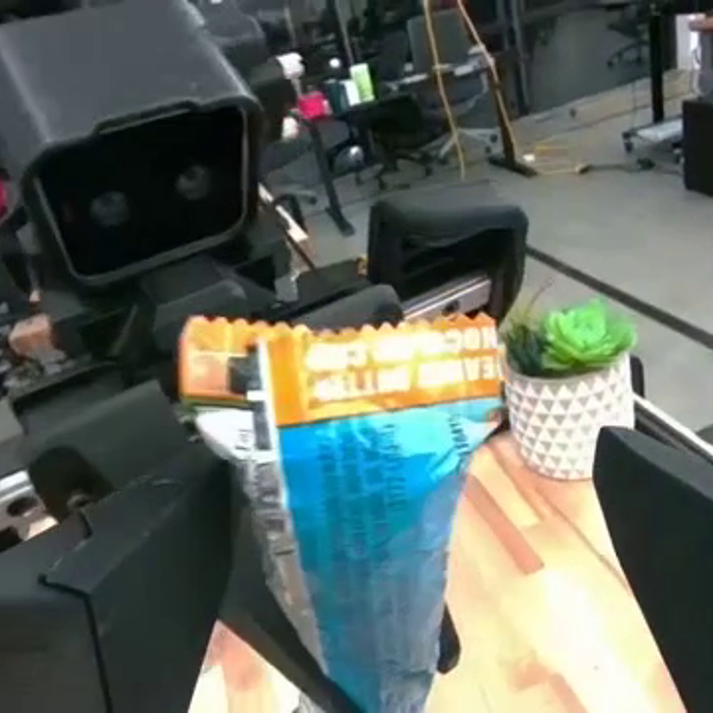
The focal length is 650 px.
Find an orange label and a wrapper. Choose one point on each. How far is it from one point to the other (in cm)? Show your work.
Orange label: at (367, 369), depth ≈ 7.5 cm
Wrapper: at (367, 424), depth ≈ 7.6 cm
Gap in the image plane ≈ 0.6 cm
Depth gap = 7.6 − 7.5 = 0.1 cm
Straight-line distance = √(gap in the image plane² + depth gap²) = √(0.6² + 0.1²) = 0.6 cm
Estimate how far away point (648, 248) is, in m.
3.07
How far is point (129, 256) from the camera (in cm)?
14.6
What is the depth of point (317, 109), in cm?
413.4
